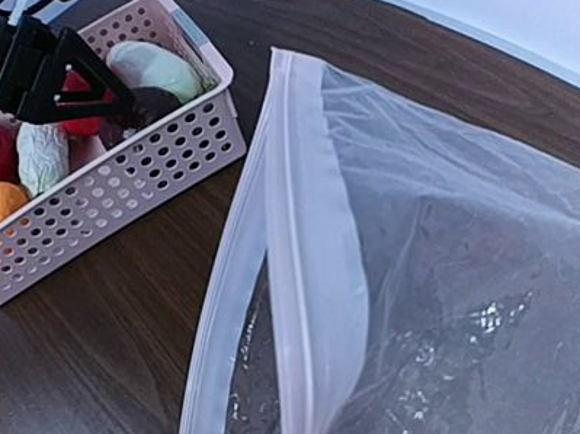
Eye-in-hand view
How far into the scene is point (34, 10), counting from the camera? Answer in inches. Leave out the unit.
12.0
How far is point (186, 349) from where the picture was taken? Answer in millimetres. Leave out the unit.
327
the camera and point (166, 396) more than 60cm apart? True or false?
false
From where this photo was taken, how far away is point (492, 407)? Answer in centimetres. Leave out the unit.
27.0
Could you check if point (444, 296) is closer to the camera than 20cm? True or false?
false
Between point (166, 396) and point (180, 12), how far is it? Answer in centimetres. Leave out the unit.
32.6
